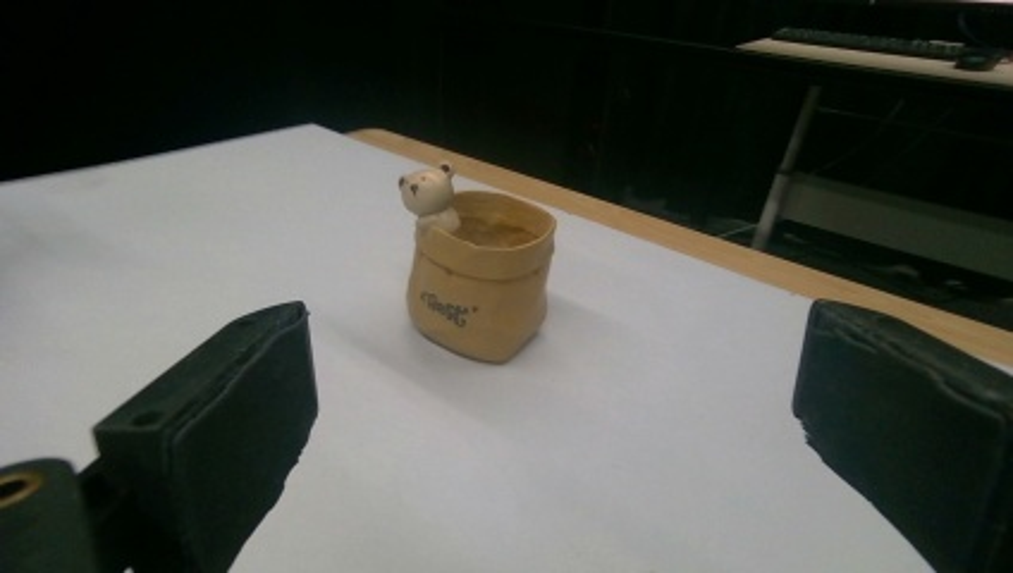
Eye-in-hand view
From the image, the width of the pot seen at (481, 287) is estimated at 3 in.
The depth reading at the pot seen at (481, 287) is 11 in.
